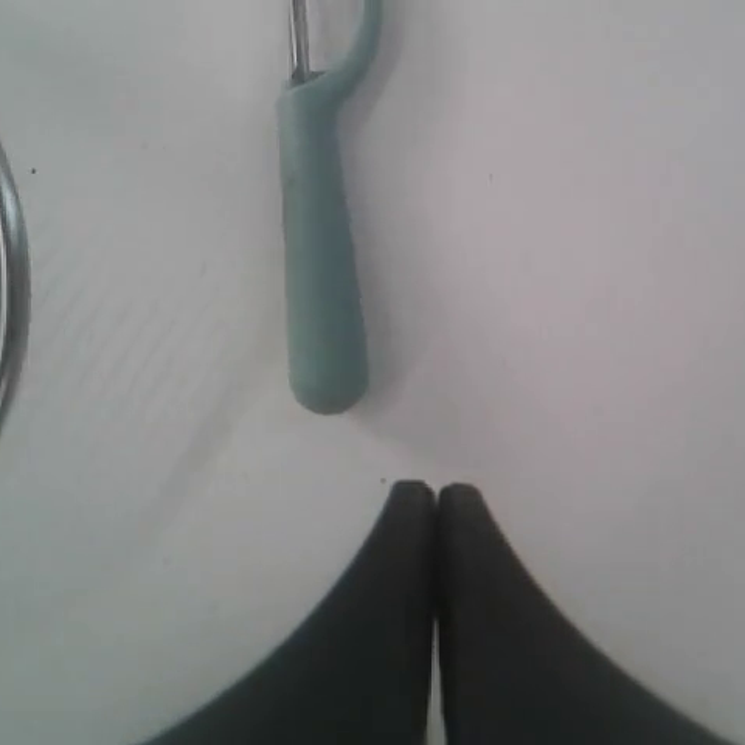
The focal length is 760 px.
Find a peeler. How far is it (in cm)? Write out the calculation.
Position in the image: (328, 337)
Edge pixels: (317, 413), (329, 70)
Span in the image = √((329 − 317)² + (413 − 70)²) = 343 px
Physical span ≈ 10.2 cm
Distance = focal length × physical span ÷ span in the image = 760 × 10.2 ÷ 343 = 22.6 cm
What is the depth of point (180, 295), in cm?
23.6
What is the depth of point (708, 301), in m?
0.25
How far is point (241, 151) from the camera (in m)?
0.23
